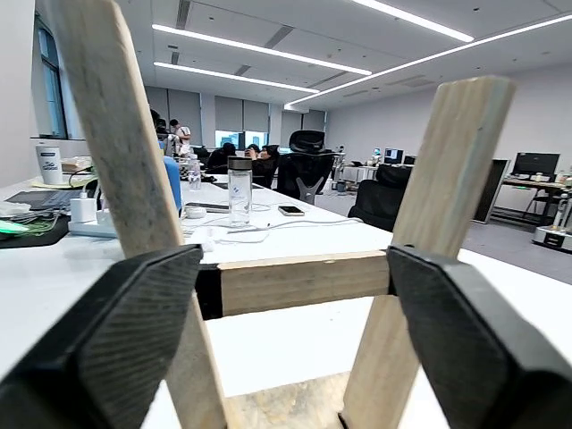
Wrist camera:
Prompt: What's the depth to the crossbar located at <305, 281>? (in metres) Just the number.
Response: 0.134

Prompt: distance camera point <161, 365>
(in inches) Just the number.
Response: 2.6

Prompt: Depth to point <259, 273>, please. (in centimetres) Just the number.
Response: 12.4

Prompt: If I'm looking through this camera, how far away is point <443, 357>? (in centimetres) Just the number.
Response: 6.4

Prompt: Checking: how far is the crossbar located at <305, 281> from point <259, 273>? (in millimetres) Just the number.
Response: 24

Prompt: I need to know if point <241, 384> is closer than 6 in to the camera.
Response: no

